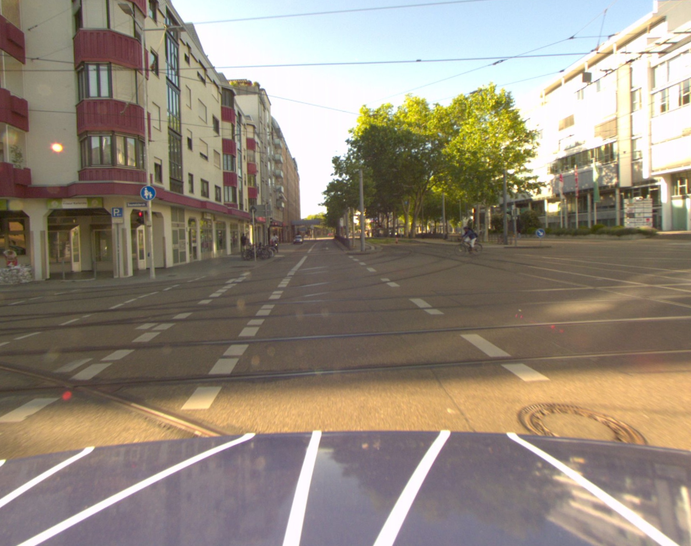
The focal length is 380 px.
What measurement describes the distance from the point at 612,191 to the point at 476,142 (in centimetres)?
3326

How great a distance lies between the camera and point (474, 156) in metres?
36.0

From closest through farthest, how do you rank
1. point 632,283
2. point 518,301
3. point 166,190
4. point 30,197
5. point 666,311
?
point 666,311
point 518,301
point 632,283
point 30,197
point 166,190

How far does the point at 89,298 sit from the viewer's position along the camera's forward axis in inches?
426

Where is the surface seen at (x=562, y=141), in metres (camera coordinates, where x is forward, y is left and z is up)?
(64.05, -35.49, 21.82)

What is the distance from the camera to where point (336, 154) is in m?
36.8

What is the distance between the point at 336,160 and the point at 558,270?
2542cm

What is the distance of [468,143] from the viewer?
3451 centimetres

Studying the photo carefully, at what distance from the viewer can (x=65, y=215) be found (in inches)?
657

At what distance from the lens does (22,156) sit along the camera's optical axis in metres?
14.0

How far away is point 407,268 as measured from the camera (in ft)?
52.3

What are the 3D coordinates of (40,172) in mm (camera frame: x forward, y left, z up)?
(14306, 12514, 4084)

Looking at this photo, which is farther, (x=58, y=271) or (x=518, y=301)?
(x=58, y=271)

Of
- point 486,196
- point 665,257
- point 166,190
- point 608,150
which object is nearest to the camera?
point 665,257

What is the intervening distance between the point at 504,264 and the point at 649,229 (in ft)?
112

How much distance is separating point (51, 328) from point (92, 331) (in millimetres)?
1001

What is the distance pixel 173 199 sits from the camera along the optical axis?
58.6 ft

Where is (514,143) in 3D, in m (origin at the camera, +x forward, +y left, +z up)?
(35.52, -15.38, 12.06)

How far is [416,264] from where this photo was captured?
17.3 metres

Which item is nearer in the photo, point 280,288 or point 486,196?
point 280,288

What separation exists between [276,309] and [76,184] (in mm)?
10770

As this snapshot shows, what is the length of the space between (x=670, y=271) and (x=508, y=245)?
57.3 feet

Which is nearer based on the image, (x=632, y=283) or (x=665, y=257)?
(x=632, y=283)
